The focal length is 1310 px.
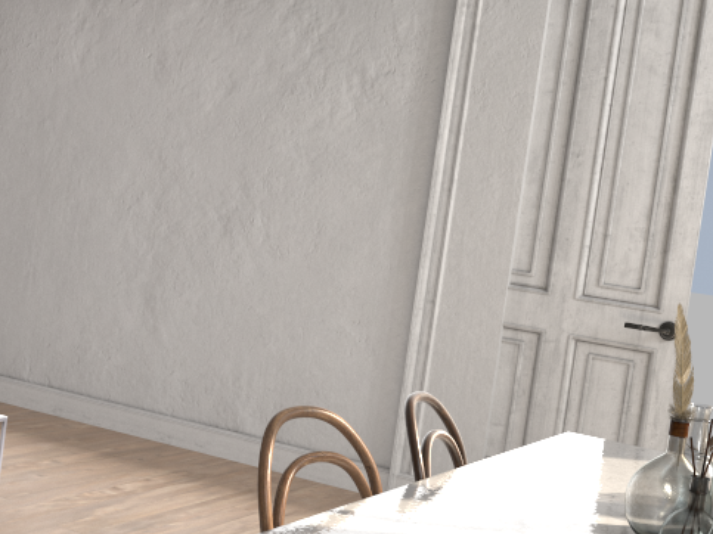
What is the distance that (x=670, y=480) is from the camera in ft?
7.97

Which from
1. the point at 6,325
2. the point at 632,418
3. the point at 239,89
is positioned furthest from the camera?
the point at 6,325

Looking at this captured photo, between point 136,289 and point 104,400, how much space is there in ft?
2.01

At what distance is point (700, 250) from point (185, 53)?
41.6 metres

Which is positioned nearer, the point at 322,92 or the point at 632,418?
the point at 632,418

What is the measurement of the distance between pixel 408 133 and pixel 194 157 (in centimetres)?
118

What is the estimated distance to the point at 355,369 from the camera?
6215 mm

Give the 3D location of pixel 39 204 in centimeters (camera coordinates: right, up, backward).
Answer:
(-172, 34, -703)

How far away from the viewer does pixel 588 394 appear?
578 cm

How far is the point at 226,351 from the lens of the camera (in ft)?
21.4

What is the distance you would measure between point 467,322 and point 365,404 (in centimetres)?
64

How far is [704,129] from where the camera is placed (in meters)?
5.58

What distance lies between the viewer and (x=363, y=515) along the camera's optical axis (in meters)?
2.35

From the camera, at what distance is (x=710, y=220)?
46028mm

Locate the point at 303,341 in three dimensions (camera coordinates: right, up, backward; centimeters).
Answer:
(-26, -36, -633)

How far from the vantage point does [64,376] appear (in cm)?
694

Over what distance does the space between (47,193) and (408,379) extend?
91.0 inches

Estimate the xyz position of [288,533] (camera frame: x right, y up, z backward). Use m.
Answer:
(-0.11, -0.43, -2.14)

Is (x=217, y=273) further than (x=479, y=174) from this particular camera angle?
Yes

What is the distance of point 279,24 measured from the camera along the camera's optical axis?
21.1 ft

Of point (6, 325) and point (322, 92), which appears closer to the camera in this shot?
point (322, 92)

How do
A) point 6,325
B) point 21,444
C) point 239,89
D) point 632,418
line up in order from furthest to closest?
point 6,325 > point 239,89 > point 21,444 > point 632,418

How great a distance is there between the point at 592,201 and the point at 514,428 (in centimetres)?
107
